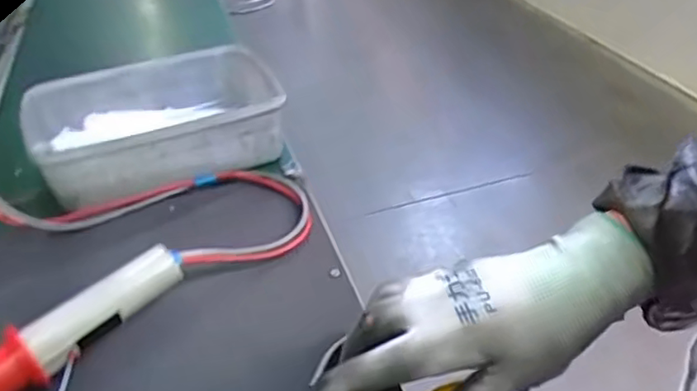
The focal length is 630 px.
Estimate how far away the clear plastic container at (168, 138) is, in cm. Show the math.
Edge pixels: (27, 152), (284, 90)
Real size ≈ 25.4 cm
Size in the image = √((284 - 27)² + (152 - 90)²) = 264 px
Depth = focal length × real size / size in the image = 630 × 25.4 / 264 = 60.6 cm
